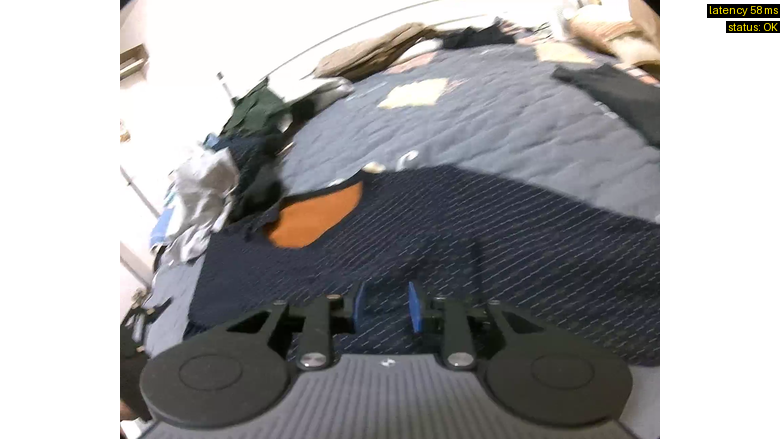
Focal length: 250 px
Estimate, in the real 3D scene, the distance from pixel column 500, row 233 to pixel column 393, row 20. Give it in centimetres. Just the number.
150.5

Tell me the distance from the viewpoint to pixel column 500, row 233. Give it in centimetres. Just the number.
20.7

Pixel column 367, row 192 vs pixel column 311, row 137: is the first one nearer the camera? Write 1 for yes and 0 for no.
1

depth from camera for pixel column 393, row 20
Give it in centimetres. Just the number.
110.0

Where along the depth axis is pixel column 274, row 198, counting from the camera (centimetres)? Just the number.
46.5

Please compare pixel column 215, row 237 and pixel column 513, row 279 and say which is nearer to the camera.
pixel column 513, row 279

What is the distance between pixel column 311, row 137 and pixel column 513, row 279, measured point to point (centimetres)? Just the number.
68.6

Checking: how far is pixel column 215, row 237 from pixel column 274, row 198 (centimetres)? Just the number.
14.4

